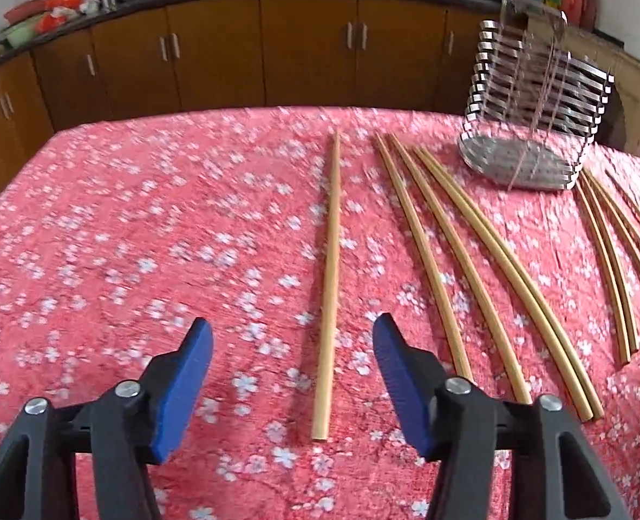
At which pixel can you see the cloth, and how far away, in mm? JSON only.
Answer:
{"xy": [132, 238], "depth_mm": 206}

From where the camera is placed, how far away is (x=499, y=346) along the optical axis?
16.0cm

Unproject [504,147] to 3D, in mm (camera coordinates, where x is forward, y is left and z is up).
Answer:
(293, -193, 111)

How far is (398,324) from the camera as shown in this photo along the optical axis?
172mm

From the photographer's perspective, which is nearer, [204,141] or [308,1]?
[204,141]

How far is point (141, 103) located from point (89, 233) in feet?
4.484

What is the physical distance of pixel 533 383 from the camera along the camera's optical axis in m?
0.146

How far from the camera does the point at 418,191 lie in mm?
252

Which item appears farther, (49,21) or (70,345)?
(49,21)

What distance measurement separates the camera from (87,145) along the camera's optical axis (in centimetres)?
29.1

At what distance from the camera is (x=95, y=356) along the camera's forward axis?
14.6 cm

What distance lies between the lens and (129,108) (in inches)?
48.25

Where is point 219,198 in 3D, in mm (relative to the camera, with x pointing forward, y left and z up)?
(237, 74, 45)

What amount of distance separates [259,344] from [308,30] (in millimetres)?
1294

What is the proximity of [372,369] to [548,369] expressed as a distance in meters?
0.106

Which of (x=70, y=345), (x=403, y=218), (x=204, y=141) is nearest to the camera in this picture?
(x=70, y=345)

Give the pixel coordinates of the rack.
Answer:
(533, 101)

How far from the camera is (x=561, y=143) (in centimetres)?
34.8

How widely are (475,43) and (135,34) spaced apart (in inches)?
56.57

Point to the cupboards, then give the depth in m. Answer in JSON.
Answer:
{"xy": [214, 43], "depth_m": 1.066}
